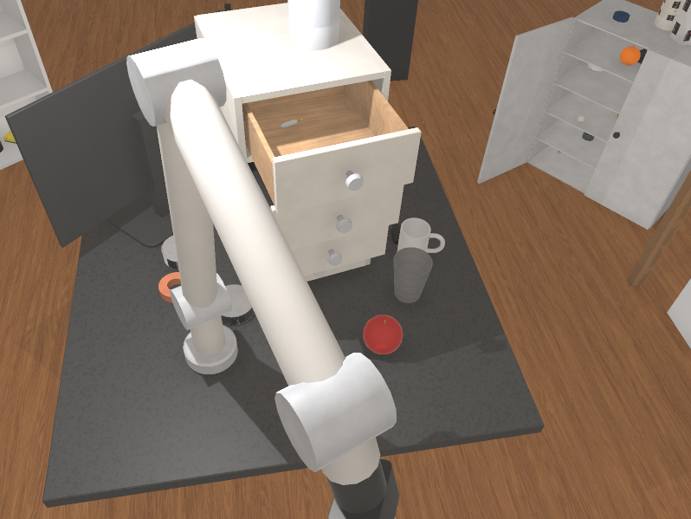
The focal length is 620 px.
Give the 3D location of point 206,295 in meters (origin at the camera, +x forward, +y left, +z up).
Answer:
(1.019, 0.229, -0.059)

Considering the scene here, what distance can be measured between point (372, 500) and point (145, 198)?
3.551 ft

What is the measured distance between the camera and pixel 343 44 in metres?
1.077

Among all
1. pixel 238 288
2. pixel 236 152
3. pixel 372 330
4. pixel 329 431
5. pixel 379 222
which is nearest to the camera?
pixel 329 431

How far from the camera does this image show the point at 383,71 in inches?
40.30

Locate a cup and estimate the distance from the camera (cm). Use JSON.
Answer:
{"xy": [410, 265], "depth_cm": 131.1}

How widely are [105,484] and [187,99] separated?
0.702 m

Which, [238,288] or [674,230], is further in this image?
[674,230]

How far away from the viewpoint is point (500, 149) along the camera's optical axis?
2829 millimetres

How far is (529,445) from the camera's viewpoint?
2033mm

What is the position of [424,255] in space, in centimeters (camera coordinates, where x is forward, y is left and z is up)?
(127.7, -16.4, 0.9)

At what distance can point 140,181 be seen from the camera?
136.0 centimetres

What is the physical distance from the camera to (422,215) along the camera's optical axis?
4.911 ft

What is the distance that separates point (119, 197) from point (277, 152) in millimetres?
469

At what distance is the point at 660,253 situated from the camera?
2390mm

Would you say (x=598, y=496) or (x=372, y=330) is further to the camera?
(x=598, y=496)

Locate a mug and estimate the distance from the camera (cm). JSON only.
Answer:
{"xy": [417, 231], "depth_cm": 139.3}

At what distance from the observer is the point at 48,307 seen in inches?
91.61

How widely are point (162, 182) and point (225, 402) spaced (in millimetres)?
534
